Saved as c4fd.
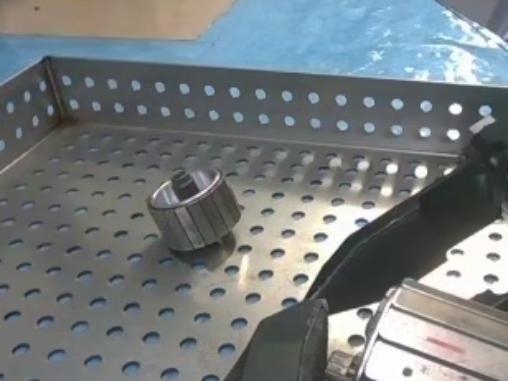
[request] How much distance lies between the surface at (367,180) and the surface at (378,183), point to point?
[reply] About 0.7 cm.
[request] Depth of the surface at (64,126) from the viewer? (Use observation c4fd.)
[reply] About 41.5 cm.
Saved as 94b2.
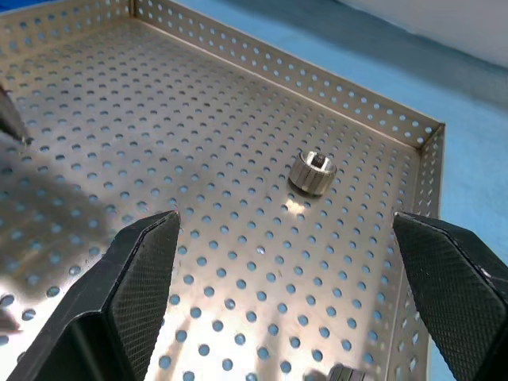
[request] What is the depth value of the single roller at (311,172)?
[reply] About 24.8 cm.
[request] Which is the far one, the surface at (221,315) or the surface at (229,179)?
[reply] The surface at (229,179).
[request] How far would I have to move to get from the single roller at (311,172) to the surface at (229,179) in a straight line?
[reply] About 6.7 cm.
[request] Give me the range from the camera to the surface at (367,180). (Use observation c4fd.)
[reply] About 32.1 cm.
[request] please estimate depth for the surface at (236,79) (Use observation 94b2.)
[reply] About 35.5 cm.
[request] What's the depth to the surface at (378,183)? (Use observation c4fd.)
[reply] About 31.7 cm.
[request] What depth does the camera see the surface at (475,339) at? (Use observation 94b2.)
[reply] About 6.4 cm.
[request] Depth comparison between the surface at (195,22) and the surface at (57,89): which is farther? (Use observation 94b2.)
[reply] The surface at (195,22).
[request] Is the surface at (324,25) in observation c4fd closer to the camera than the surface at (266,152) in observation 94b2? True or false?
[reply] False.
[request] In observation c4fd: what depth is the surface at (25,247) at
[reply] About 30.4 cm.
